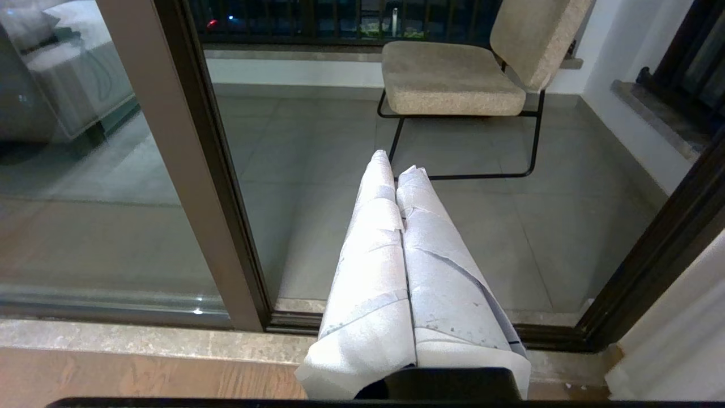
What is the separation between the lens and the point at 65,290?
1143mm

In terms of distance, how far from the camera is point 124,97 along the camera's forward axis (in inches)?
66.24

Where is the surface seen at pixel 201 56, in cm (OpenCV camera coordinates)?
(-27.8, -26.8, 61.8)

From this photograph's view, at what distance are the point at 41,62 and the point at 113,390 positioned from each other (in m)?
1.265

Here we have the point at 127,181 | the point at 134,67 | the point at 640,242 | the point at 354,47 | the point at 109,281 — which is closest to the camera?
the point at 134,67

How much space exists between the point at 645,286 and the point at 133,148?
198.4 centimetres

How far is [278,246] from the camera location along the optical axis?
134.8 centimetres

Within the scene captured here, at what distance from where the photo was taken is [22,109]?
1389 mm

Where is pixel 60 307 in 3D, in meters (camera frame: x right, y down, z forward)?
(-0.888, 0.268, 1.059)

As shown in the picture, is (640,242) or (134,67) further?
(640,242)

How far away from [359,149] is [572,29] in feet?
3.140

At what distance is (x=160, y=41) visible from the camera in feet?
1.742

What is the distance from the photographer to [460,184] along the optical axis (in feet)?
5.185

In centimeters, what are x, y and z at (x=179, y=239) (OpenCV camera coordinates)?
(-67.1, 9.0, 132.1)

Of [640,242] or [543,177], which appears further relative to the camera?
[543,177]

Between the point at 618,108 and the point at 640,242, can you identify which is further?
the point at 618,108

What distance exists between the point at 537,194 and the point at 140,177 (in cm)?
168.2

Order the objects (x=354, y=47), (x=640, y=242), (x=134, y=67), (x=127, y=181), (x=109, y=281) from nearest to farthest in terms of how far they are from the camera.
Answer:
(x=134, y=67) → (x=640, y=242) → (x=109, y=281) → (x=127, y=181) → (x=354, y=47)

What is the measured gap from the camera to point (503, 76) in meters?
1.515

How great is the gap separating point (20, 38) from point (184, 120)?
1.289m

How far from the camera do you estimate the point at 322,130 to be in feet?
6.190

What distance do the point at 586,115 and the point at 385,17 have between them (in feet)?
3.997

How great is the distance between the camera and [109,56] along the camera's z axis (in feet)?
4.967
